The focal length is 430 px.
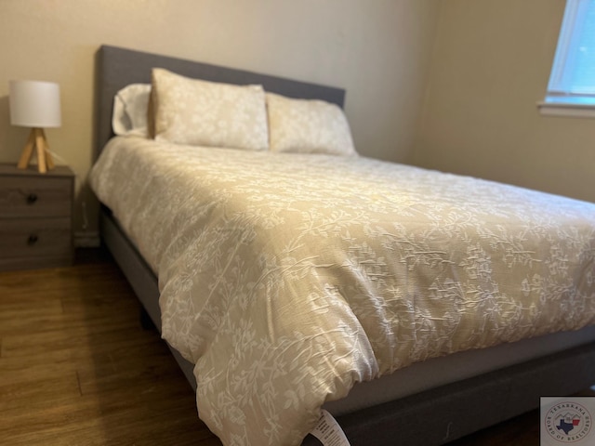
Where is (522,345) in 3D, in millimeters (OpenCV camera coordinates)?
(650, 353, 1249)

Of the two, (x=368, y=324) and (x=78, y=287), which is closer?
(x=368, y=324)

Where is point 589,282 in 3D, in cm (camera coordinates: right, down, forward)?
(86, 18, 128)

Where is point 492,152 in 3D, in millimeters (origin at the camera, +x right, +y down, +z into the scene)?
(1328, -479, 2953)

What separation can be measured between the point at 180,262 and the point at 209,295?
0.19 meters

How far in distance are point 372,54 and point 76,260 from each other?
238 cm

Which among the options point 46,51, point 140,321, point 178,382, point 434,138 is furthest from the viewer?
point 434,138

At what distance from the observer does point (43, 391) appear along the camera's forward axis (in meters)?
1.28

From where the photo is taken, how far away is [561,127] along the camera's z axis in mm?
2533

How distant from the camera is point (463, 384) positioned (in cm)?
111

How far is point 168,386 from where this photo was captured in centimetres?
137

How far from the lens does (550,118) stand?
2.59 meters

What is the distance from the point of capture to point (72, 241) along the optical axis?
2.17 metres

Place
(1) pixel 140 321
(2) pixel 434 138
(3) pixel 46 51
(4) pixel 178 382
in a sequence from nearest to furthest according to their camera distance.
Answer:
(4) pixel 178 382
(1) pixel 140 321
(3) pixel 46 51
(2) pixel 434 138

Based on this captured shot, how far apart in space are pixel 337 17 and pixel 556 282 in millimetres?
2353

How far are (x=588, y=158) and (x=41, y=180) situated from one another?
112 inches

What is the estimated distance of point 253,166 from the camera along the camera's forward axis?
1654mm

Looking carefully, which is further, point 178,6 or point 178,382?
point 178,6

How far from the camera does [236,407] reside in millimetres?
817

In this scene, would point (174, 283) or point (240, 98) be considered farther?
point (240, 98)

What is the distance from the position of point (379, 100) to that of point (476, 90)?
68 cm

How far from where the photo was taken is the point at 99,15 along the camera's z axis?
2.24 metres

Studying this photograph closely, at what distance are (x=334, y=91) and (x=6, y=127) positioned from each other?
1.94 metres
